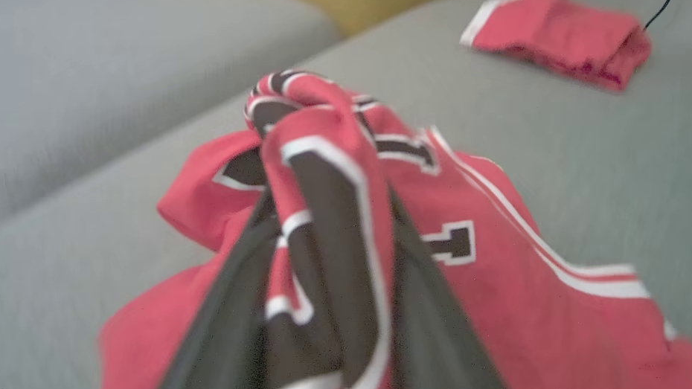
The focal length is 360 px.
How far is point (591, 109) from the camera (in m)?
0.286
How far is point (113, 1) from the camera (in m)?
0.564
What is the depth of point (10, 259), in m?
0.209
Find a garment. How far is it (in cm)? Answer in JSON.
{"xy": [587, 43], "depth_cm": 32.9}
